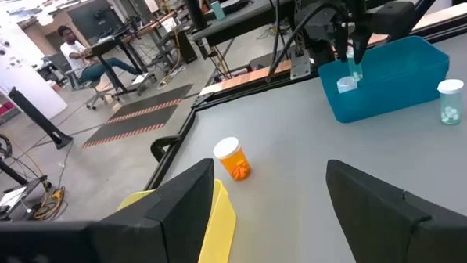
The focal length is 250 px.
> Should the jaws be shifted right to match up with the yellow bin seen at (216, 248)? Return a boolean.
False
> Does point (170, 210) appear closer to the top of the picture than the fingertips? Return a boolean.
False
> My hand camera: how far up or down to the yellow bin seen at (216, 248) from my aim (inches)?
7.9 inches down
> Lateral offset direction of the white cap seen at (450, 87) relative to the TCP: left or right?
Right
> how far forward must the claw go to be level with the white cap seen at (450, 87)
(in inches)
Around 9.5 inches
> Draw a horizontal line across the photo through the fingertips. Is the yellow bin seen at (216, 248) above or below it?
Below
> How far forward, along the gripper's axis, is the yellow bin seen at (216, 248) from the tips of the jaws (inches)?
Around 6.0 inches
